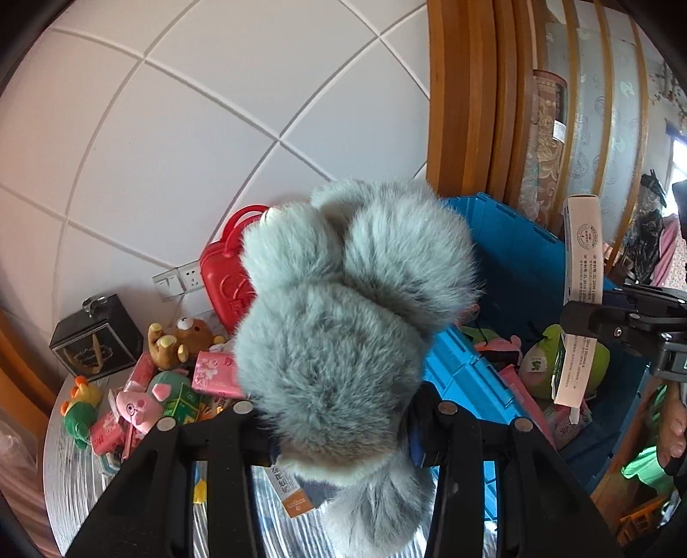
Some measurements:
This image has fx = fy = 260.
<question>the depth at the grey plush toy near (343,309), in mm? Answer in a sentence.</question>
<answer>Looking through the camera, the grey plush toy near (343,309) is about 78 millimetres away.</answer>
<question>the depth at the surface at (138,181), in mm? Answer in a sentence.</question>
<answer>Looking through the camera, the surface at (138,181) is about 419 millimetres away.</answer>
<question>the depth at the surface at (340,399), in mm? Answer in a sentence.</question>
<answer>Looking through the camera, the surface at (340,399) is about 73 millimetres away.</answer>
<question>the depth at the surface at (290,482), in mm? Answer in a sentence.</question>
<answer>Looking through the camera, the surface at (290,482) is about 355 millimetres away.</answer>
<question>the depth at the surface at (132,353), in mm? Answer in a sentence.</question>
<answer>Looking through the camera, the surface at (132,353) is about 516 millimetres away.</answer>
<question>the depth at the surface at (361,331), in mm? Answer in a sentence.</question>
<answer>Looking through the camera, the surface at (361,331) is about 77 millimetres away.</answer>
